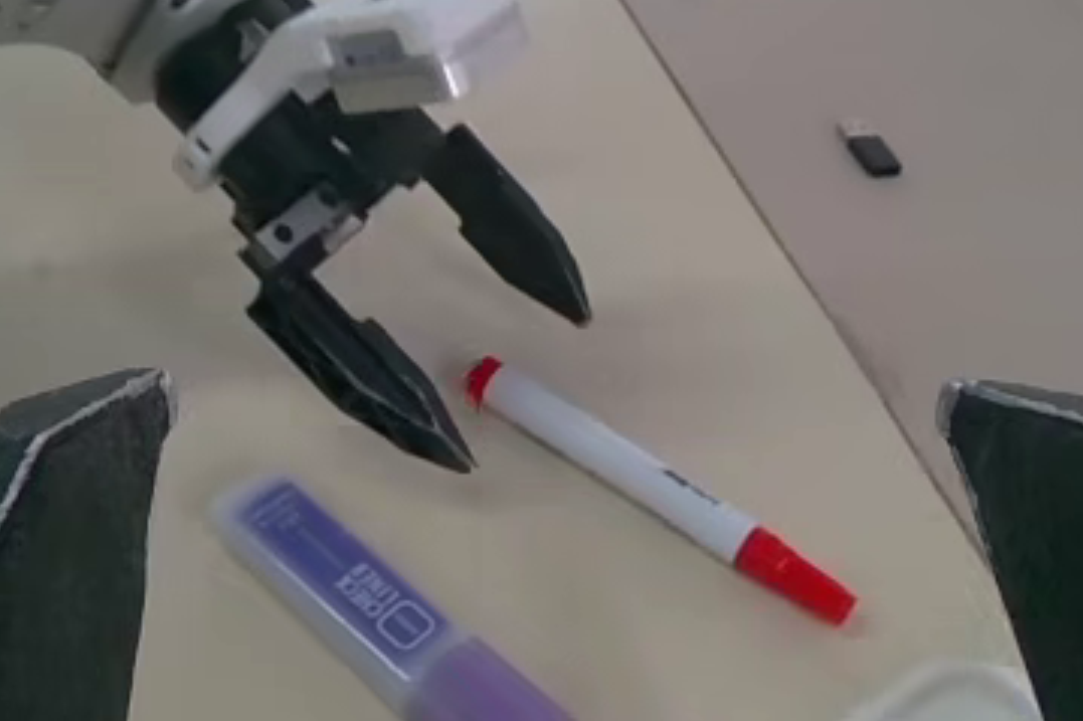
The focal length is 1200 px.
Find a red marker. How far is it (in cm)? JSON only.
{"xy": [574, 432], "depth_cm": 35.1}
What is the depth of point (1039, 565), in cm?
8.8
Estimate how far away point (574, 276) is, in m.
0.363
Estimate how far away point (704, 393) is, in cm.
38.1
